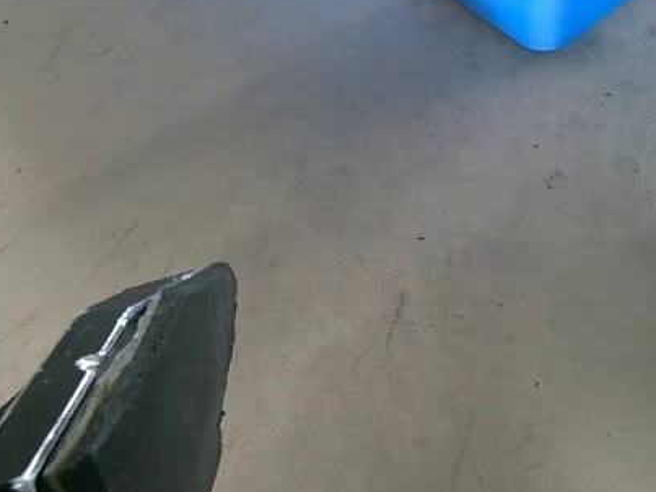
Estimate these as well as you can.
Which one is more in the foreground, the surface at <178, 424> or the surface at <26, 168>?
The surface at <178, 424>
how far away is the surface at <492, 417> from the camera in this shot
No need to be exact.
12 cm
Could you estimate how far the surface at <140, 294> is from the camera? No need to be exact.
8 cm
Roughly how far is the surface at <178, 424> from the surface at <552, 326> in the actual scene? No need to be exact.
8 cm
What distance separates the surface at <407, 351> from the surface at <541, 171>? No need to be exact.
5 cm
